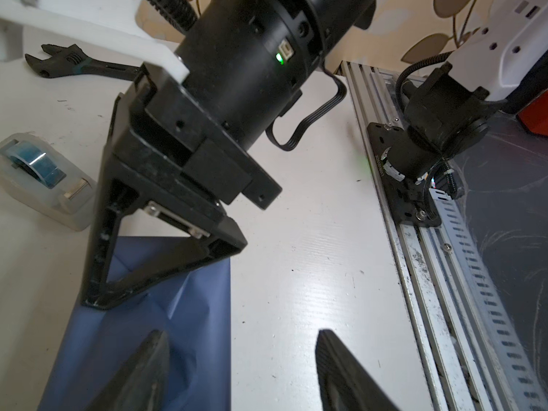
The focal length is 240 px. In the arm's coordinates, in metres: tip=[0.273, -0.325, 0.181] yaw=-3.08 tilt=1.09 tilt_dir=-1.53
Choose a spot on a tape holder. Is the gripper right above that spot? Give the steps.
Tape holder: pixel (43, 180)
Going straight down, the gripper lands at: (235, 374)
Offset right in the image ≈ -0.208 m
Offset up in the image ≈ 0.161 m
Image right, in the arm's axes = (cos(yaw), sin(yaw)) = (cos(-3.08), sin(-3.08)) = (-0.998, -0.062)
Image up, in the arm's axes = (-sin(yaw), cos(yaw)) = (0.062, -0.998)
Move = offset right × image right + offset up × image up = -0.208 × (-0.998, -0.062) + 0.161 × (0.062, -0.998) = (0.218, -0.148) m
Goal = tip + move = (0.273, -0.325) + (0.218, -0.148) = (0.491, -0.473) m
Distance to move = √(0.218² + (-0.148)²) = 0.263 m
Lined up (within 0.02 m)? 0.263 ≥ 0.02, so no
